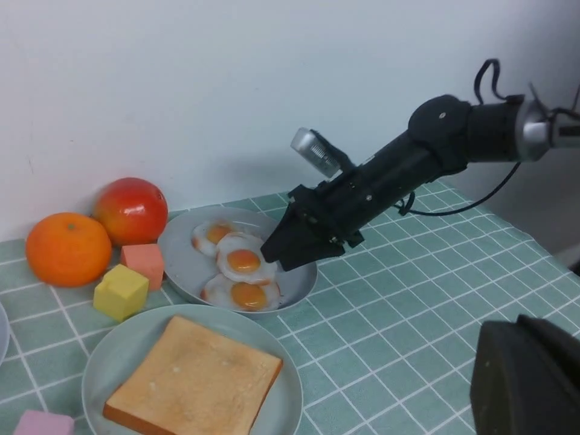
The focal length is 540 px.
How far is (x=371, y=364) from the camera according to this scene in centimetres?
58.4

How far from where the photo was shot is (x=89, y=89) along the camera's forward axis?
21.32 inches

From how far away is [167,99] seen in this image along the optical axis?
59.9cm

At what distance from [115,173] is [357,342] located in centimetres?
33.0

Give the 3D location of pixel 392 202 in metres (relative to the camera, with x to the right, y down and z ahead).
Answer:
(0.106, -0.015, 0.560)

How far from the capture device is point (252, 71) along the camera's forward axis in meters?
0.646

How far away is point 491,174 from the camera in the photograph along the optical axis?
3.763 ft

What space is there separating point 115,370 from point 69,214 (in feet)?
0.565

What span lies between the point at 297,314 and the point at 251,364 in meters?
0.123

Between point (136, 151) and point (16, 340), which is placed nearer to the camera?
point (16, 340)

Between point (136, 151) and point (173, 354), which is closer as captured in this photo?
point (173, 354)

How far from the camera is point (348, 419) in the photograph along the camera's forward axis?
51.4cm

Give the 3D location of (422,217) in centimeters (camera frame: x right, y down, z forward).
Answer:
(21.7, 0.0, 89.1)

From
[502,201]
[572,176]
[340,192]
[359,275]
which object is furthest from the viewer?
[572,176]

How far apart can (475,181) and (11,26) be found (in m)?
0.908

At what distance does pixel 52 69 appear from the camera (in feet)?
1.675

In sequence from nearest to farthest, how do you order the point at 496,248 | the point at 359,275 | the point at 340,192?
the point at 340,192
the point at 359,275
the point at 496,248

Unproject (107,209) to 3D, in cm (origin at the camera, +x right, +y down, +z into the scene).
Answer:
(-19.1, -0.8, 58.0)

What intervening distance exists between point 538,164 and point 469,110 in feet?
2.718

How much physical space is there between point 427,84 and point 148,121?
466 millimetres

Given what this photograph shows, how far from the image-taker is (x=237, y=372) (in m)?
0.493

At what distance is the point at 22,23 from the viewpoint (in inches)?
18.67

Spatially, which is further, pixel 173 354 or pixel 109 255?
pixel 109 255
